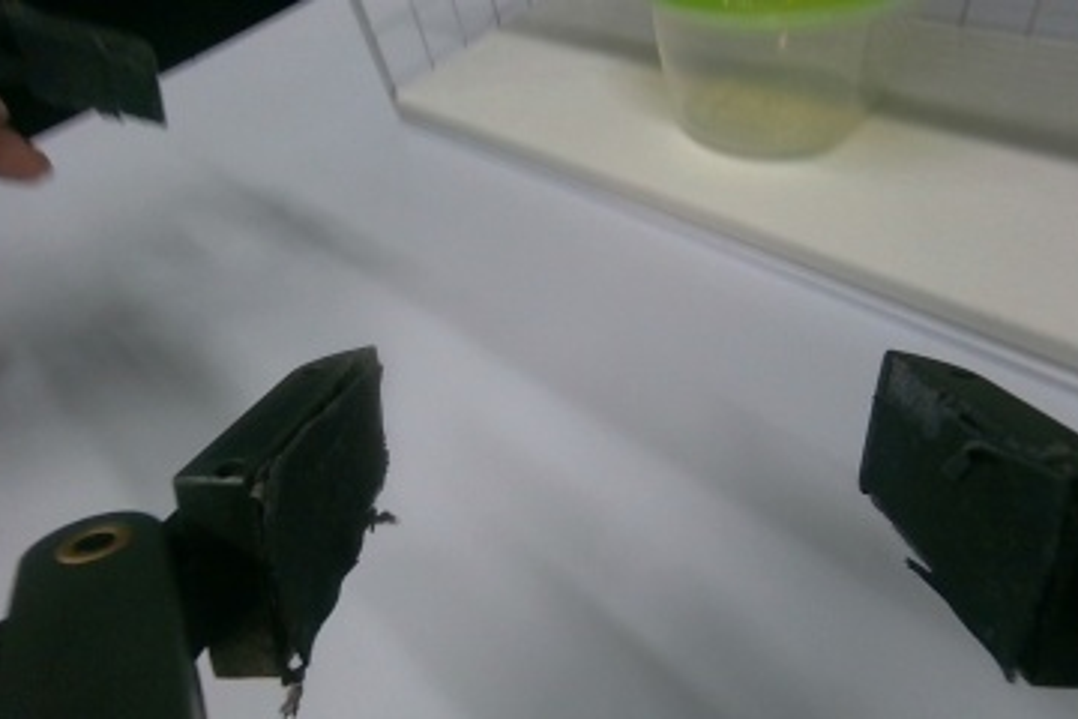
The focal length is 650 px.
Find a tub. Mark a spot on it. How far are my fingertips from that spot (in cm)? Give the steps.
Where the fingertips would meet: pixel (610, 396), depth ≈ 11.2 cm
Tub: pixel (774, 76), depth ≈ 21.3 cm
Forward = object depth − fingertip depth = 21.3 − 11.2 = 10.1 cm
Right of the fingertips ≈ 6.2 cm
Down from the fingertips ≈ -10.0 cm
Straight-line distance = √(forward² + right² + down²) = √(10.1² + 6.2² + (-10.0)²) = 15.5 cm
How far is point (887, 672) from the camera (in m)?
0.144
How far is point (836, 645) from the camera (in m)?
0.149
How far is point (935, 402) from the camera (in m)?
0.080
